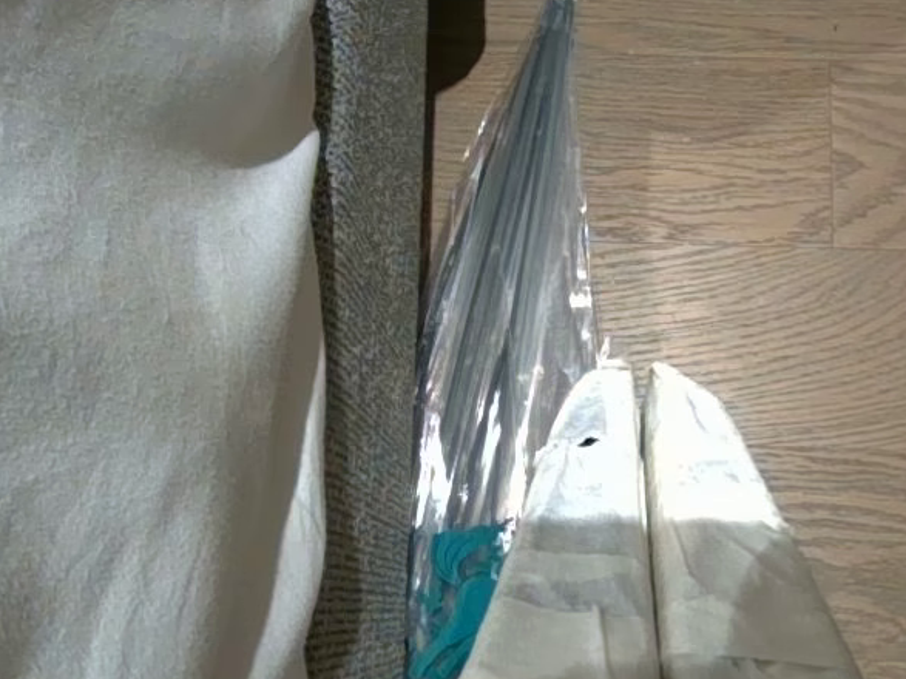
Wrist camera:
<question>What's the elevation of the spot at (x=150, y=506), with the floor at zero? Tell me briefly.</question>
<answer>The spot at (x=150, y=506) is 0.450m above the floor.</answer>
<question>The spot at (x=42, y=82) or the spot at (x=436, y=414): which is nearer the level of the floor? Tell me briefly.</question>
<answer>The one that's lower is the spot at (x=436, y=414).</answer>
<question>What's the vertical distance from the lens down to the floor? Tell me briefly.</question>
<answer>The camera is 0.632m above the floor.</answer>
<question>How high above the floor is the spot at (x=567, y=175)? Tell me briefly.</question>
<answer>Measured up from the floor, the spot at (x=567, y=175) is at 0.020m.</answer>
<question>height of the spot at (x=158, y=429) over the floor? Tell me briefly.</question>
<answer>Measured up from the floor, the spot at (x=158, y=429) is at 0.451m.</answer>
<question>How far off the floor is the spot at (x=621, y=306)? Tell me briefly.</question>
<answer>Relative to the floor, the height of the spot at (x=621, y=306) is 0.000m.</answer>
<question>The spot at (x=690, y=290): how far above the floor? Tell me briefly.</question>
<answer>The spot at (x=690, y=290) is 0.000m above the floor.</answer>
